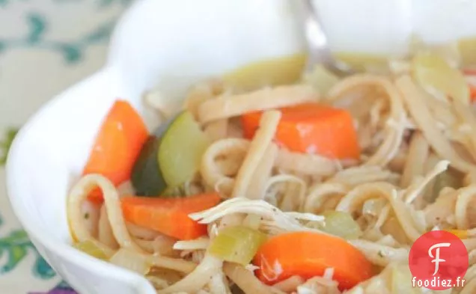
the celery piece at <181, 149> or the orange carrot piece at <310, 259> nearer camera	the orange carrot piece
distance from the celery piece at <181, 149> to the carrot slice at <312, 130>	1.3 inches
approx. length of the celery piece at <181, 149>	0.7 inches
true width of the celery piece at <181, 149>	0.4 inches
